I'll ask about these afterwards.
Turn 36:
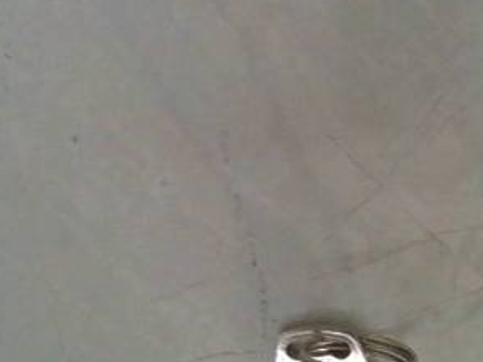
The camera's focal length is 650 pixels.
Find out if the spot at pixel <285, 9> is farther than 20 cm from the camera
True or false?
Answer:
false
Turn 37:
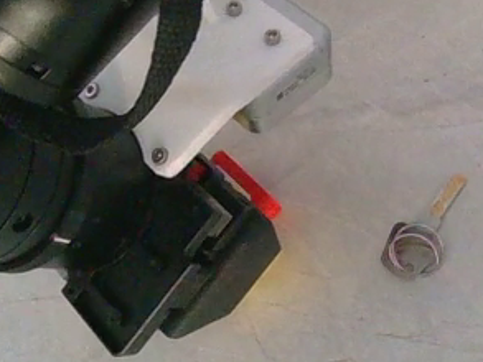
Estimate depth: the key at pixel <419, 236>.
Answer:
27.8 cm
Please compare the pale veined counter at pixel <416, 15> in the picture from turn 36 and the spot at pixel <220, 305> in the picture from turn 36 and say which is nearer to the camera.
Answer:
the pale veined counter at pixel <416, 15> in the picture from turn 36
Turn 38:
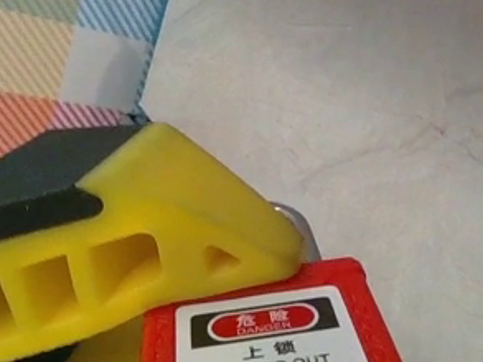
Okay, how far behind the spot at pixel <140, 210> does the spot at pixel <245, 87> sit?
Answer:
40.9 cm
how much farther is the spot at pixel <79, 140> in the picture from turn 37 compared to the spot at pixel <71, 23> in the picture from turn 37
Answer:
2.8 cm
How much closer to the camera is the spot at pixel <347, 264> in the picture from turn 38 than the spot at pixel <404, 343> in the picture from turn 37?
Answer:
16.1 cm
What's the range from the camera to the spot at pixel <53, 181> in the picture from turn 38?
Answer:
10.3 cm
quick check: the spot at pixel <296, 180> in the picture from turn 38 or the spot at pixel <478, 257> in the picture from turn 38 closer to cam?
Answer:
the spot at pixel <478, 257> in the picture from turn 38
